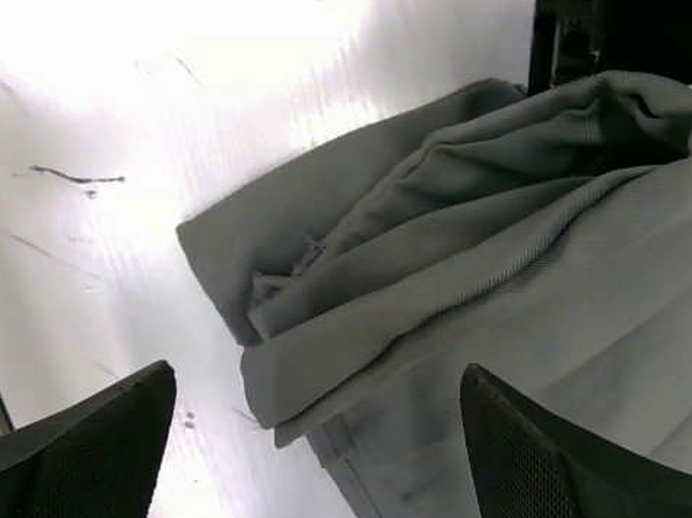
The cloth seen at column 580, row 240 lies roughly 9.3 centimetres from the fingertips.
